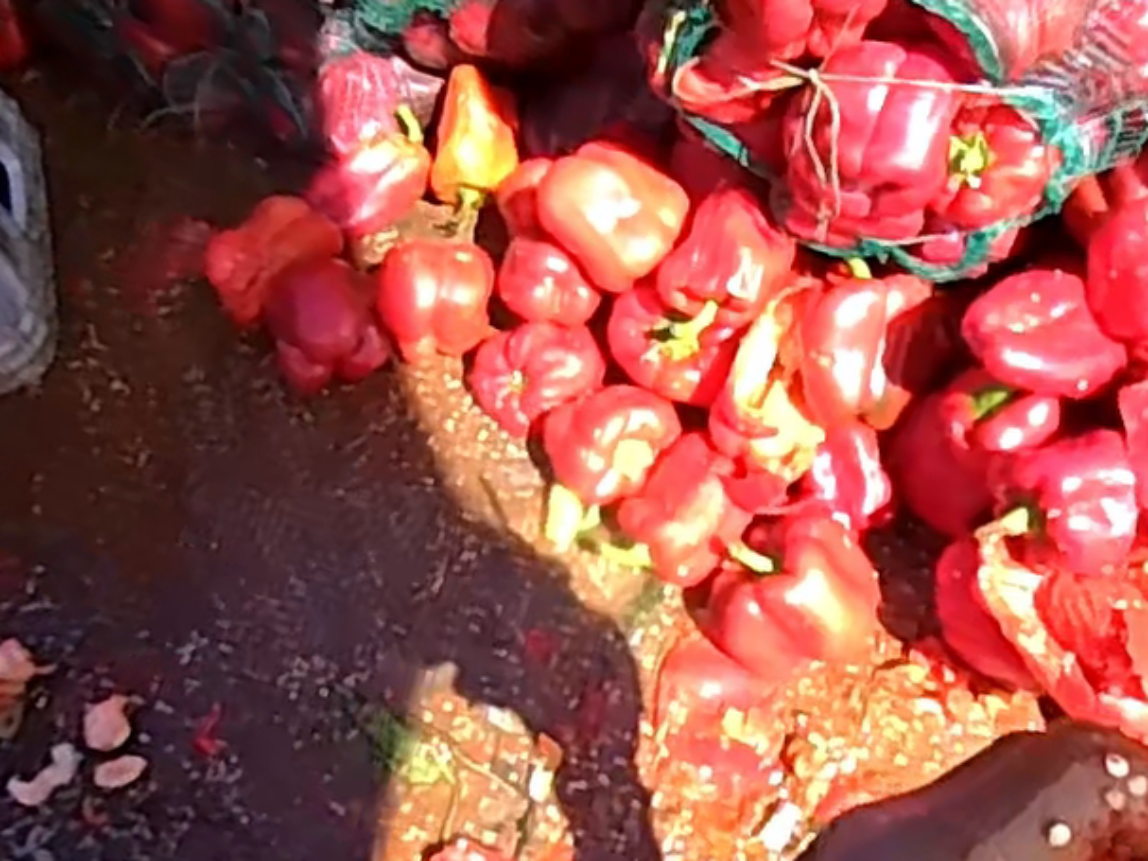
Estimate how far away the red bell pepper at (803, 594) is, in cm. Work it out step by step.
Edges: (708, 596), (881, 596)
True size ≈ 10.9 cm
Size in pixels = 881 − 708 = 173 px
Focal length ≈ 1210 px
Depth = focal length × true size ÷ size in pixels = 1210 × 10.9 ÷ 173 = 76.2 cm
